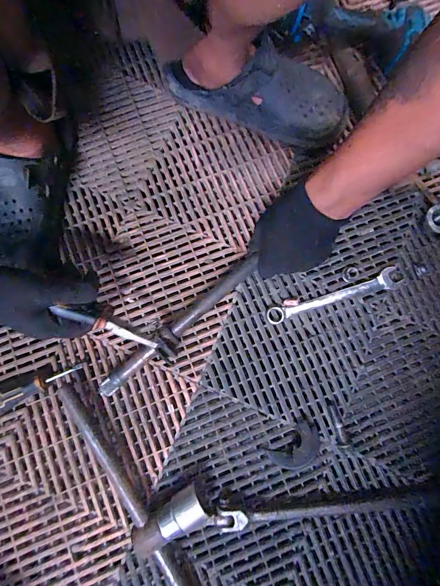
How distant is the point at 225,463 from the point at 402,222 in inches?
17.28

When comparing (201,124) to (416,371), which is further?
(201,124)

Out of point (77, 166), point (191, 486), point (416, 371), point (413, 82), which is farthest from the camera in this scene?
point (77, 166)

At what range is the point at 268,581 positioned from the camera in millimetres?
396

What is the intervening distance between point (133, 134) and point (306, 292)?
37.1 centimetres

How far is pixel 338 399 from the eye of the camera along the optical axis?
433mm

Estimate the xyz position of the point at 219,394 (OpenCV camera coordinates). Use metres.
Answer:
(-0.001, 0.142, 0.434)

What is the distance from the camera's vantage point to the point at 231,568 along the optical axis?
15.62 inches

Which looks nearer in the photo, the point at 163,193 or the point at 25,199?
the point at 25,199

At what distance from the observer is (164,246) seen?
468 millimetres

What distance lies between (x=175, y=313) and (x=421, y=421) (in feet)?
1.250

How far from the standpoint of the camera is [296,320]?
1.486 ft

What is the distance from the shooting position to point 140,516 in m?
0.382

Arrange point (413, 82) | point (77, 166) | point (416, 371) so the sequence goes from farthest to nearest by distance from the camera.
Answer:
point (77, 166) > point (416, 371) > point (413, 82)

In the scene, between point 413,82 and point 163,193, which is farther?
point 163,193

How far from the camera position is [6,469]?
1.336 feet

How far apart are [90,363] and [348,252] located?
0.410 m

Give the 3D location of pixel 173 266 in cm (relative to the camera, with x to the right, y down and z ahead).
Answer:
(-6.9, -3.9, 46.4)

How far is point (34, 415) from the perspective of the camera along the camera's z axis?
1.378 ft

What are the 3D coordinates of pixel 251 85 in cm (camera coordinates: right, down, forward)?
(4.2, -27.9, 41.9)

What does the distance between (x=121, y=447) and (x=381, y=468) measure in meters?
0.353

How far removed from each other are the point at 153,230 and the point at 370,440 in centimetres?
43.2

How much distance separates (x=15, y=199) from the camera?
1.307 feet
